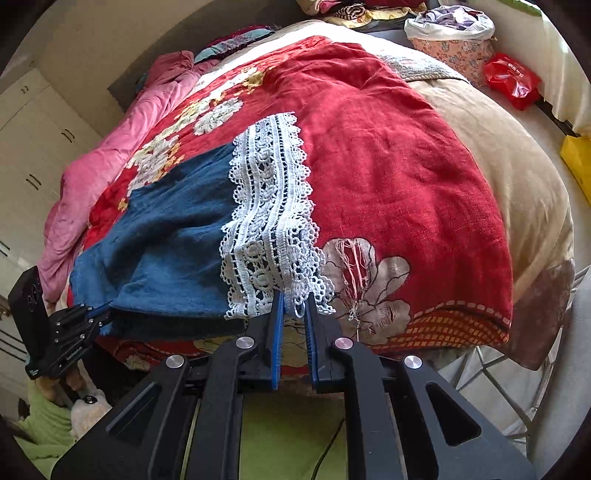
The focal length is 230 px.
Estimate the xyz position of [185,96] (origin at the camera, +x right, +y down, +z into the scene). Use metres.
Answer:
(-0.553, -0.753, 0.888)

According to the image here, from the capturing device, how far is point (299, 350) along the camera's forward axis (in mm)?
167

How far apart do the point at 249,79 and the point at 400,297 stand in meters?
0.49

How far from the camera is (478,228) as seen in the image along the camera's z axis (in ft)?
0.36

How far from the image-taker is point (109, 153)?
1.865 ft

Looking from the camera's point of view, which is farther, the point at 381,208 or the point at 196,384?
the point at 381,208

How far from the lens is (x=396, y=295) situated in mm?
133

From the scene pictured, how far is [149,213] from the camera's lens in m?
0.25

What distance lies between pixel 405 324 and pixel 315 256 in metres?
0.08

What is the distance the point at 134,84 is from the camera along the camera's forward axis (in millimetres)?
1418

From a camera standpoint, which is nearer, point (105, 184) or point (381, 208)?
point (381, 208)

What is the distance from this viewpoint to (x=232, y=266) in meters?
0.15

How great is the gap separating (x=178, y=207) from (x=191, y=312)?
12.4 centimetres

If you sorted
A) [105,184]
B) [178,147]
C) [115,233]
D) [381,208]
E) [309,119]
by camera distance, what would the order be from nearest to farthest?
[381,208]
[309,119]
[115,233]
[178,147]
[105,184]

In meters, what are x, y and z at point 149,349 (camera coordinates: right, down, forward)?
(-0.191, 0.142, 0.234)

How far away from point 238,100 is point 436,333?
46.5 centimetres

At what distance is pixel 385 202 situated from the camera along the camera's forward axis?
147 millimetres
